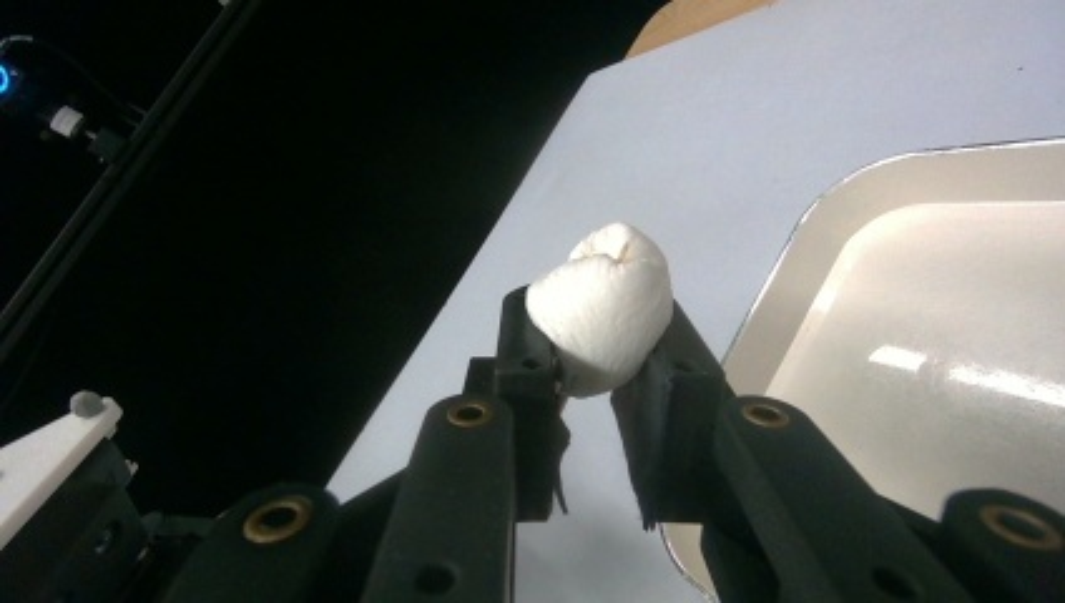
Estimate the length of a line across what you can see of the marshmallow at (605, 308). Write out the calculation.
True size: about 2.1 cm
Edges: (546, 335), (668, 281)
Size in pixels = sqrt((668 - 546)^2 + (335 - 281)^2) = 133 px
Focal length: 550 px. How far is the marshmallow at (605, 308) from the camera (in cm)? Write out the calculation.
Depth = focal length * true size / size in pixels = 550 * 2.1 / 133 = 8.7 cm
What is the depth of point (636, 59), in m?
0.45
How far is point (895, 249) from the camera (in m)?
0.18
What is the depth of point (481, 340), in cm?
38.8
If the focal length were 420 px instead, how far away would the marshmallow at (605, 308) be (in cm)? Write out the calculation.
Depth = focal length * true size / size in pixels = 420 * 2.1 / 133 = 6.6 cm
